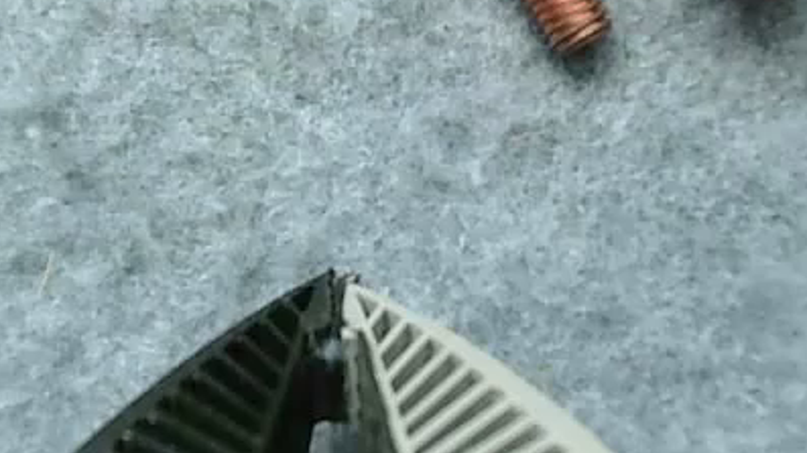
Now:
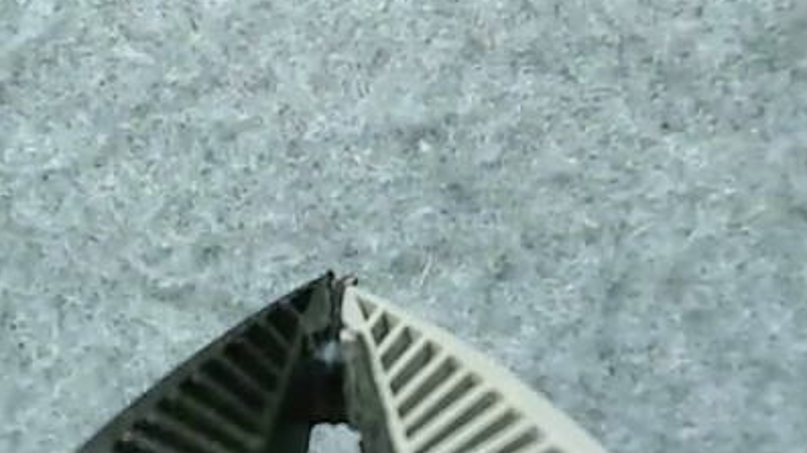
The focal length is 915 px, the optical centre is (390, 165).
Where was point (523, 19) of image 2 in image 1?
out of view
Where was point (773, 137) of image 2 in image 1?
[407, 105]
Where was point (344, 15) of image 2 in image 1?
out of view
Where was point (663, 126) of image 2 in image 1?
[298, 99]
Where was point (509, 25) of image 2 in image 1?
out of view
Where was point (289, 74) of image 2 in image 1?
out of view
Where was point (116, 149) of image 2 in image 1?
out of view
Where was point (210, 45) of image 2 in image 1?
out of view
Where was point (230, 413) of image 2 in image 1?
on the gripper
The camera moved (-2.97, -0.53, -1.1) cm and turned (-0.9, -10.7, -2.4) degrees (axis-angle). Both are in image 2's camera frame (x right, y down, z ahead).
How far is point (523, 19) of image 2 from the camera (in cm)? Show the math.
Match in image 1: out of view, so can't triangulate
Depth ≈ 14.6 cm
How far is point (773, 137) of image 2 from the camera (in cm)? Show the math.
Match in image 1: (407, 105)
Lens distortion: small
With the camera's turn undone = (407, 105) rotated by (0.9, 10.7, 2.4) degrees = (584, 93)
Disparity in x = 584 − 773 = -189 px
Pixels from centre = 584 − 390 = 194 px
Depth = (focal length × move right − pixels from centre × move ahead) ÷ disparity = (915 × (-2.97) − 194 × (-1.1)) ÷ (-189) = (-2717.55 − (-213.4)) ÷ (-189) = -2504.15 ÷ (-189) = 13.2 cm
